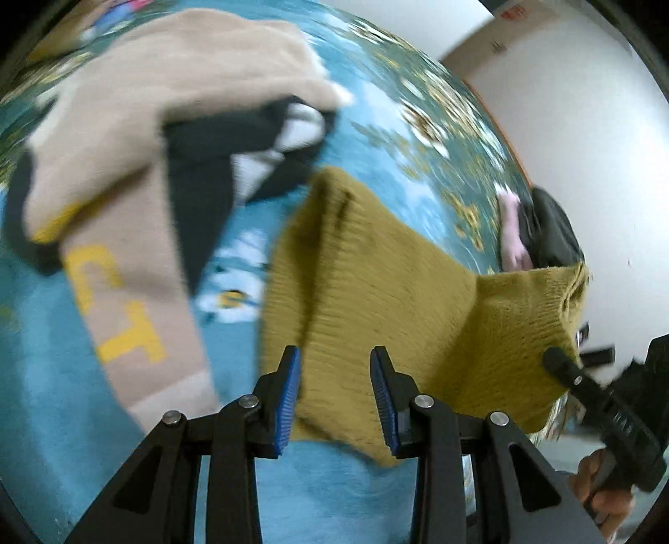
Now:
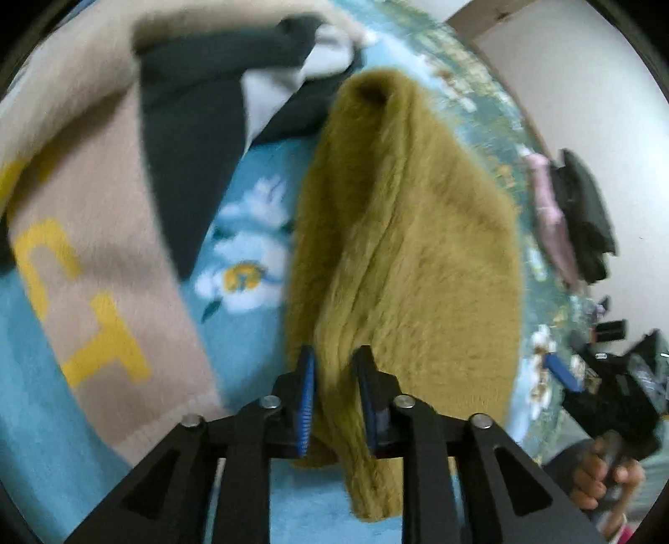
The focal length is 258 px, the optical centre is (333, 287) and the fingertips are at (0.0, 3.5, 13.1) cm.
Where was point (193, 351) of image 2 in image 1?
[194, 345]
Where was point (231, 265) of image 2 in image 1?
[223, 290]
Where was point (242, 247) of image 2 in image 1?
[231, 278]
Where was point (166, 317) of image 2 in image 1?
[178, 321]
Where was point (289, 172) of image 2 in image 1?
[268, 227]
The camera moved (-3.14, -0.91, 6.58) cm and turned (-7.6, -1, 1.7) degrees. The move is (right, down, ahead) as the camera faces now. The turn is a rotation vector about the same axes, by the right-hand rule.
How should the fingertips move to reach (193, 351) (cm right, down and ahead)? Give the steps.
In image 1: (194, 345)
Lens distortion: too large to triangulate
Depth ≈ 12.0 cm
Right of the camera ≈ -7.5 cm
Down from the camera ≈ 3.4 cm
Offset = (right, down, depth) - fingertips = (-7.5, 3.4, 12.0) - (0.0, 3.5, 13.1) = (-7.5, -0.1, -1.1) cm
Would the fingertips close on that exact spot? no
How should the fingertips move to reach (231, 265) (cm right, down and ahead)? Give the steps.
In image 1: (223, 290)
Lens distortion: small
Corrected for the turn = (223, 290) rotated by (7.6, 1, -1.7) degrees = (227, 259)
Disparity in y = 259 - 265 = -6 px, too small to triangulate
Depth ≈ 14.5 cm
Right of the camera ≈ -6.1 cm
Down from the camera ≈ -1.3 cm
Offset = (right, down, depth) - fingertips = (-6.1, -1.3, 14.5) - (0.0, 3.5, 13.1) = (-6.1, -4.8, 1.4) cm
Would the fingertips close on that exact spot? no
